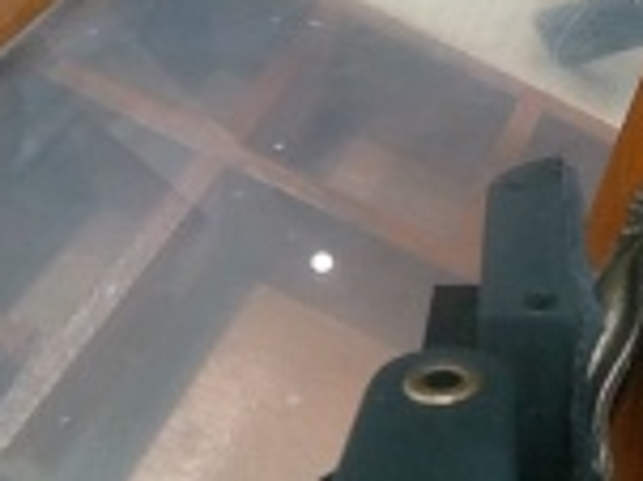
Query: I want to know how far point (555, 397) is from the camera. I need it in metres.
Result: approximately 0.078 metres
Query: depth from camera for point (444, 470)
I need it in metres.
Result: approximately 0.063 metres
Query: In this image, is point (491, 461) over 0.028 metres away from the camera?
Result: yes
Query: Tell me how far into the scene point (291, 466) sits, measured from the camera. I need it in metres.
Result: approximately 0.150 metres
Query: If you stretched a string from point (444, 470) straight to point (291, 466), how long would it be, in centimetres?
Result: approximately 9.0 centimetres
